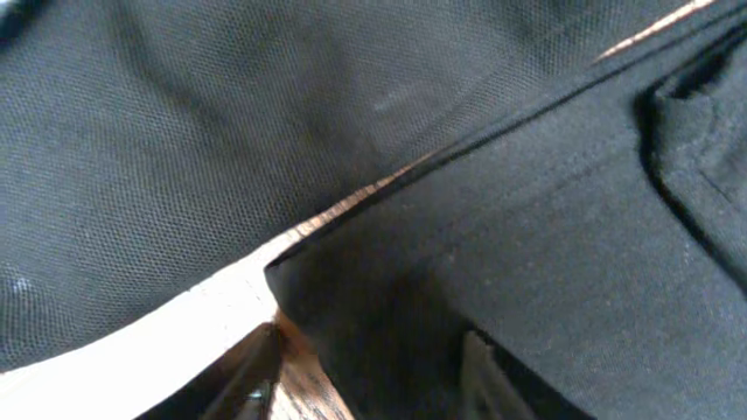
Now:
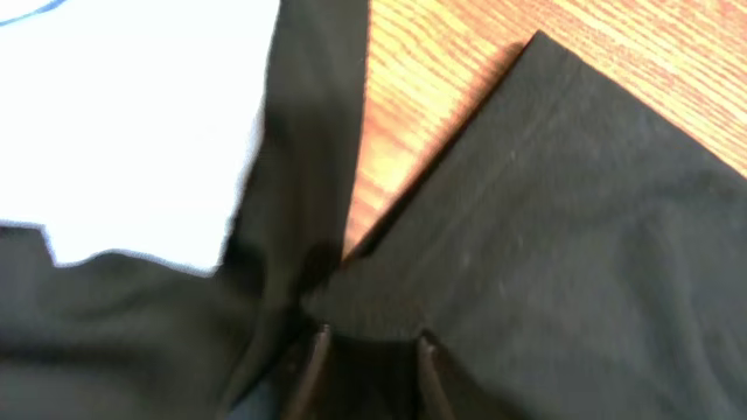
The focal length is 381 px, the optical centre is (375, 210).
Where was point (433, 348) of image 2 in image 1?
on the gripper
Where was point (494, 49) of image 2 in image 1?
out of view
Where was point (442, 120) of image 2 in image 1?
out of view
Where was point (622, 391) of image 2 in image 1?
out of view
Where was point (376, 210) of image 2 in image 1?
out of view
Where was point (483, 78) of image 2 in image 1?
out of view
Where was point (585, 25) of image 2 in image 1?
out of view
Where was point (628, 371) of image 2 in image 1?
out of view
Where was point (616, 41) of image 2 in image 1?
out of view
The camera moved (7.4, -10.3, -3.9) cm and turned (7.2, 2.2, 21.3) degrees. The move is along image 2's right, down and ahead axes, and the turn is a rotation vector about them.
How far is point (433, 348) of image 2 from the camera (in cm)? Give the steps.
Match in image 1: it moves with the camera, so can't triangulate
Depth by eye ≈ 8.4 cm
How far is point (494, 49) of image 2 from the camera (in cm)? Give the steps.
Match in image 1: out of view, so can't triangulate
Depth by eye ≈ 15.3 cm
